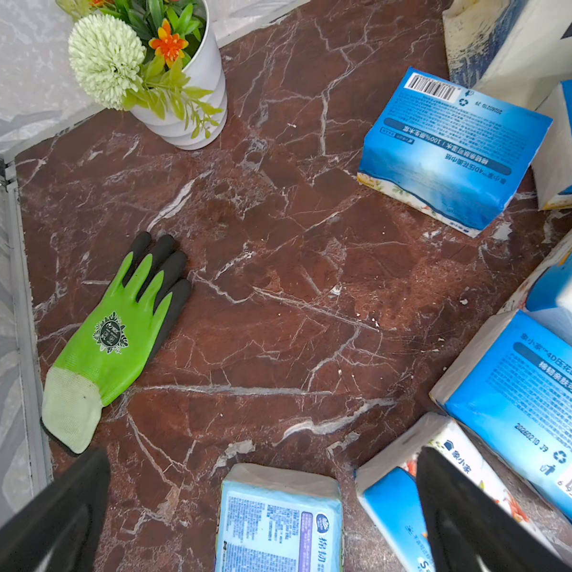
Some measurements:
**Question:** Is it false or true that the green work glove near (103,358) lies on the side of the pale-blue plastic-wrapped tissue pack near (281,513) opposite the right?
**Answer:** true

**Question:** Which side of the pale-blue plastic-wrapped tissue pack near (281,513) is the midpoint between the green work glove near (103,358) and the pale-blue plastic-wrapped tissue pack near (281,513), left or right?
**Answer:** left

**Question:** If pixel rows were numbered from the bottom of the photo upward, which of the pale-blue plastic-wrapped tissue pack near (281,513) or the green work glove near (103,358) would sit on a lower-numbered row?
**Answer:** the pale-blue plastic-wrapped tissue pack

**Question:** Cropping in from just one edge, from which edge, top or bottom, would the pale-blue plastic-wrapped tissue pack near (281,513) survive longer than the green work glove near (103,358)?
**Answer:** top

